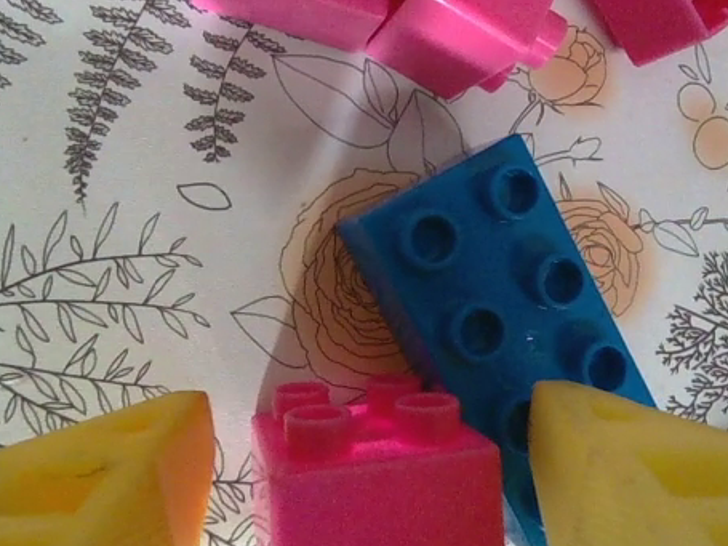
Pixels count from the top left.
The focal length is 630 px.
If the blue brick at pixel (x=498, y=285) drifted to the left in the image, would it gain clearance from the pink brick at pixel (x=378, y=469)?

no

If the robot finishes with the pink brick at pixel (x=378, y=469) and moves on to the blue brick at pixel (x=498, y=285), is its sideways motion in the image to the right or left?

right

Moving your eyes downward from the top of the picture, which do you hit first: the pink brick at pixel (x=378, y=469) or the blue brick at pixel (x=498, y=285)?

the blue brick

